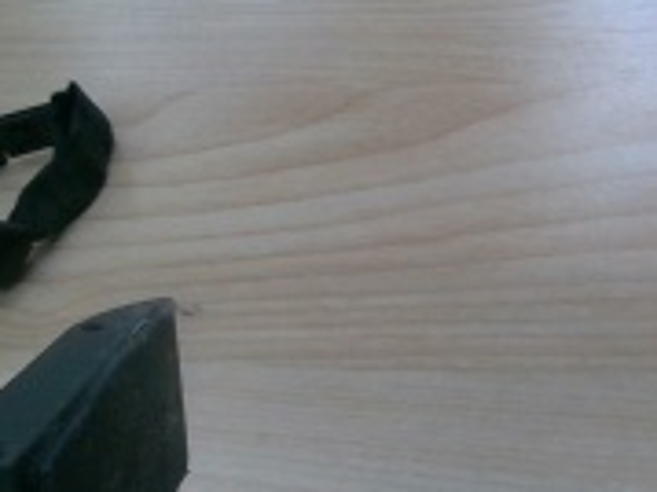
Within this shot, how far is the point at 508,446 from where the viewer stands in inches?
5.37

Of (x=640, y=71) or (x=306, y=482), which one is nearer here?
(x=306, y=482)

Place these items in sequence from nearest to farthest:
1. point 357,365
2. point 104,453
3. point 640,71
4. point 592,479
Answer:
point 104,453
point 592,479
point 357,365
point 640,71

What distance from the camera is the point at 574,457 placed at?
13.2cm

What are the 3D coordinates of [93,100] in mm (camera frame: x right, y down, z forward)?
(-64, -39, 231)

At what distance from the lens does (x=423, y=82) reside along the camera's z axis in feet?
0.682

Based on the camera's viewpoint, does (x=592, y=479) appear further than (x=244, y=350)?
No

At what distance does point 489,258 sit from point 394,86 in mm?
65

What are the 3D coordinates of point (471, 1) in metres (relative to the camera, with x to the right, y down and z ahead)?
(0.041, -0.069, 0.228)

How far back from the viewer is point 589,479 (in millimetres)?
129

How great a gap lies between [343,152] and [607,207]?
0.212 feet

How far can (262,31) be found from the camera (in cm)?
23.9

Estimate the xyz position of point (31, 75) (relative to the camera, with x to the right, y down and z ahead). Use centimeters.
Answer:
(-8.5, -4.9, 24.6)

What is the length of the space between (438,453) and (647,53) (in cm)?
12.1

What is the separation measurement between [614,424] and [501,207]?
0.058 meters

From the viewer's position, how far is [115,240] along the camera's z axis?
0.192 m

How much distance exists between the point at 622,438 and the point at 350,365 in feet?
0.173

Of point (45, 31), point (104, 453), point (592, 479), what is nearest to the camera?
point (104, 453)

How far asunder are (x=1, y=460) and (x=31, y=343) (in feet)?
0.380

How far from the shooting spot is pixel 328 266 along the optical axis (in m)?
0.173

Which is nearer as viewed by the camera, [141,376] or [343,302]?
[141,376]

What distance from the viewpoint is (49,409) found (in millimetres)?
75

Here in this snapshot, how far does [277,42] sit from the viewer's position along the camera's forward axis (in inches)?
9.19
